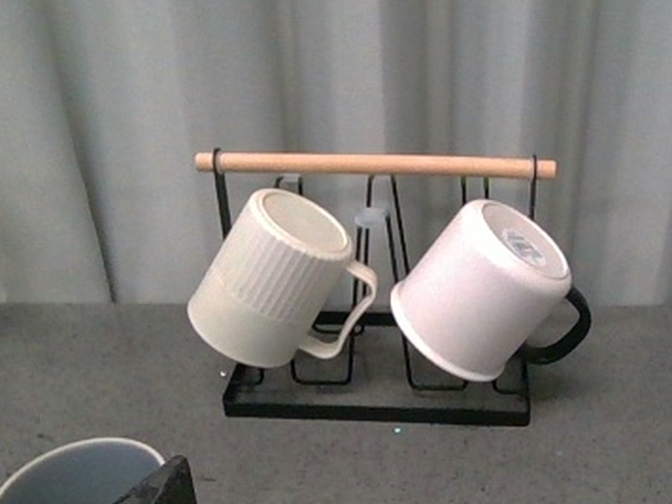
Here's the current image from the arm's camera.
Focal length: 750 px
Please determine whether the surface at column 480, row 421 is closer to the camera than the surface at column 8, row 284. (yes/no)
Yes.
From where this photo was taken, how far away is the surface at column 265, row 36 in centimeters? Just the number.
62
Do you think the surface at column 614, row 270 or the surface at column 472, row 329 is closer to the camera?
surface at column 472, row 329
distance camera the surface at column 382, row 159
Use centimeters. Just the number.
53
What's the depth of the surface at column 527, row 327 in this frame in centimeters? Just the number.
47
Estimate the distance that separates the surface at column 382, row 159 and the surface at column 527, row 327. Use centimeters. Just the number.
16
